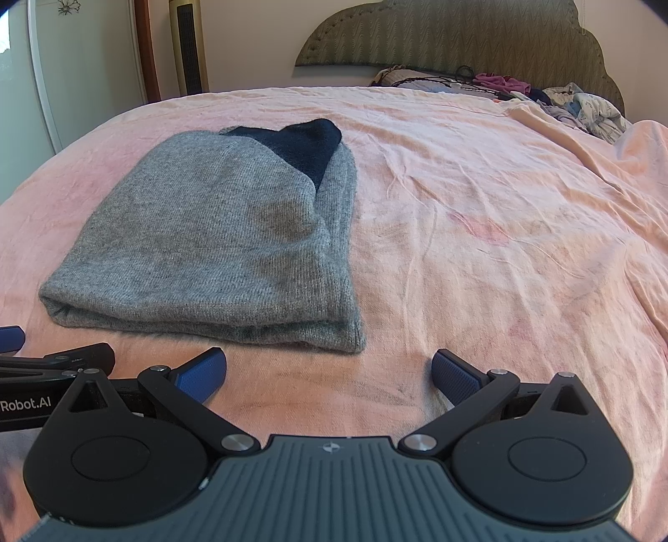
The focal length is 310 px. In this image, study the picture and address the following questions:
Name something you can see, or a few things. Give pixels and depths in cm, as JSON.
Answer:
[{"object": "padded headboard", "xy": [451, 37], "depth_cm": 103.4}]

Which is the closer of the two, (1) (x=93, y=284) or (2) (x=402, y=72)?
(1) (x=93, y=284)

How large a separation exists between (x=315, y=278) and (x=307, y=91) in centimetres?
60.0

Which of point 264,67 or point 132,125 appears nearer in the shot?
point 132,125

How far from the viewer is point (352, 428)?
0.12 m

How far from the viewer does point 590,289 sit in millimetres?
163

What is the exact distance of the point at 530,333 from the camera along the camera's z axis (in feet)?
0.48

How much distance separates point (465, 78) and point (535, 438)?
1.58 meters

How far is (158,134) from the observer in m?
0.42

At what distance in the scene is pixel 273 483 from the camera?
4.6 centimetres

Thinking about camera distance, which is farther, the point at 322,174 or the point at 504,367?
the point at 322,174

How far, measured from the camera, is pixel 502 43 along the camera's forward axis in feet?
3.31

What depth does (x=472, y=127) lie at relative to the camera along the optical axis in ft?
1.35

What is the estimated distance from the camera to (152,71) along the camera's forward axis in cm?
110.4

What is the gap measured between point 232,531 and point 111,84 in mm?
1521

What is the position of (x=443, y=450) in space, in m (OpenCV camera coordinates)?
(0.024, 0.036, 0.055)

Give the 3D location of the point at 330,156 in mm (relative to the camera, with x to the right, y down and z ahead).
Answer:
(2, -102, 246)

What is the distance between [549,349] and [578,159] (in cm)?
42.9
